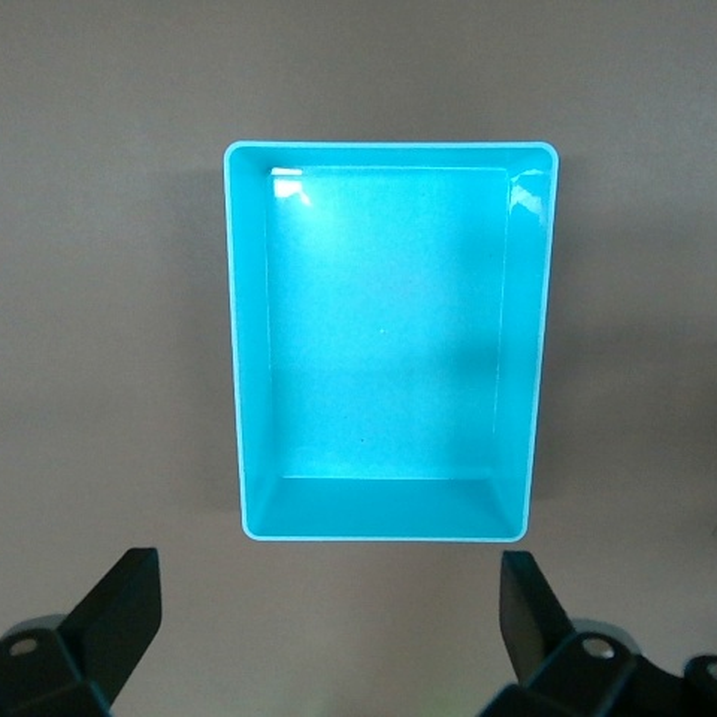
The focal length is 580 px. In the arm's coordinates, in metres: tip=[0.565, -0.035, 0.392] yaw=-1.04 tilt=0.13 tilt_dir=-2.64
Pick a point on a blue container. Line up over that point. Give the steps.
Blue container: at (390, 341)
Spot straight below the gripper: (356, 341)
Error right in the image: about 0.032 m
Error up in the image: about -0.001 m
Image right, in the arm's axes = (cos(yaw), sin(yaw)) = (cos(-1.04), sin(-1.04)) = (0.506, -0.862)
Image up, in the arm's axes = (-sin(yaw), cos(yaw)) = (0.862, 0.506)
Move = error right * image right + error up * image up = 0.032 * (0.506, -0.862) + (-0.001) * (0.862, 0.506) = (0.015, -0.028) m
Target = tip + move = (0.565, -0.035) + (0.015, -0.028) = (0.580, -0.063) m
Length of the move = sqrt(0.015^2 + (-0.028)^2) = 0.032 m
Already lined up (within 0.02 m)? 0.032 >= 0.02, so no
